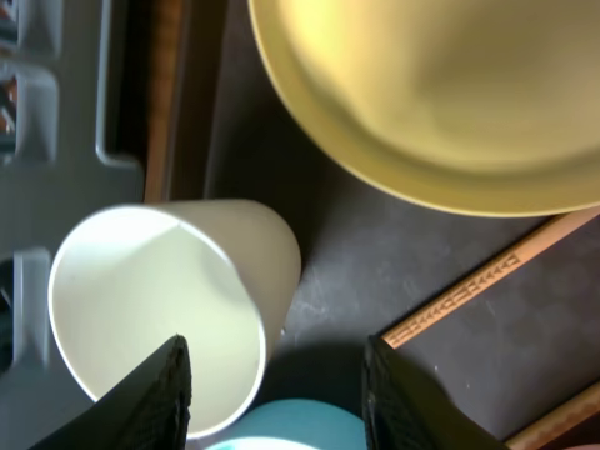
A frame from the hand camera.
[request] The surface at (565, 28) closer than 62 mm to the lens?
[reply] no
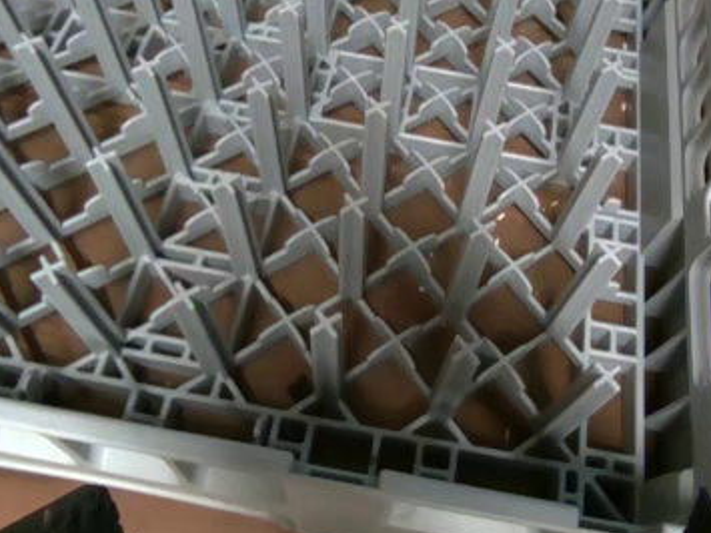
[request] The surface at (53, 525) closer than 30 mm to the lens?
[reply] no
